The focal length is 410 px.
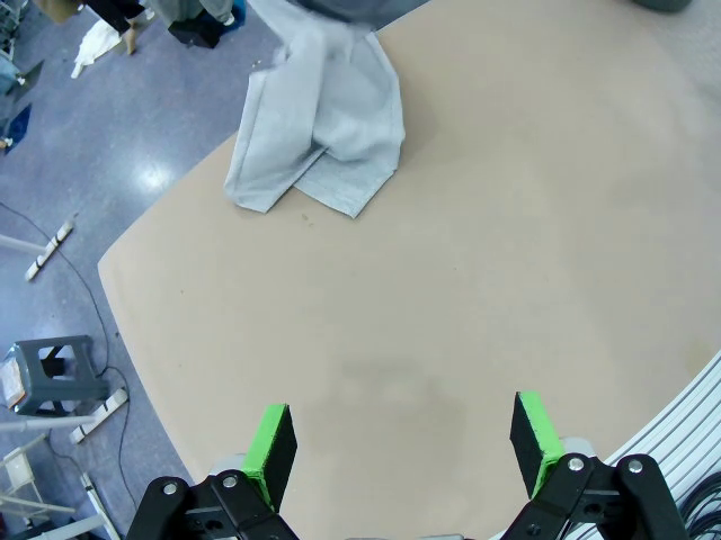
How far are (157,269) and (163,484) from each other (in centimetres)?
48.0

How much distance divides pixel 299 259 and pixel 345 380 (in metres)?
0.145

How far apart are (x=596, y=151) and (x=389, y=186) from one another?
0.247 metres

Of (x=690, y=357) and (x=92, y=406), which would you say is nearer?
(x=690, y=357)

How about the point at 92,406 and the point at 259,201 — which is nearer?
the point at 259,201

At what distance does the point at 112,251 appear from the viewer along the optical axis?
534 millimetres

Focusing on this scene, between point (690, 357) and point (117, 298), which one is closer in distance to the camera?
point (690, 357)

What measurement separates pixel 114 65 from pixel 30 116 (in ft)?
3.015

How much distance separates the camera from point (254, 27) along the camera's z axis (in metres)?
1.634

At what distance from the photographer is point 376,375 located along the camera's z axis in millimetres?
417

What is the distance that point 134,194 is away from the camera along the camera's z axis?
1639 millimetres

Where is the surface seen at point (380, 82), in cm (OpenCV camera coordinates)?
(2.6, -23.2, 45.3)

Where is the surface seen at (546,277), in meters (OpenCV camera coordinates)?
(0.195, 0.003, 0.391)

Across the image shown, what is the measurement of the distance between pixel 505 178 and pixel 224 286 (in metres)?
0.348

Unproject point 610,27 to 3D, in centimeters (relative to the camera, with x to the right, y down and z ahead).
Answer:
(34.7, -34.1, 40.9)

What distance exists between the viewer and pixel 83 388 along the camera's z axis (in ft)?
4.598

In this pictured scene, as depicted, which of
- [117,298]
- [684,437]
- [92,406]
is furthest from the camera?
[92,406]

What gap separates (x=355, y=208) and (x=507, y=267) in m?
0.177

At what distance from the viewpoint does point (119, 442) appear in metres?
1.488

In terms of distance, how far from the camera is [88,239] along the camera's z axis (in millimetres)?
1681

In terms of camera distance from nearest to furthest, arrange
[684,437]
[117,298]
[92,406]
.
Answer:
[684,437], [117,298], [92,406]

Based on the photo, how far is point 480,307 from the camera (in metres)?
0.403

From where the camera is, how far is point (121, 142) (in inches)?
67.65
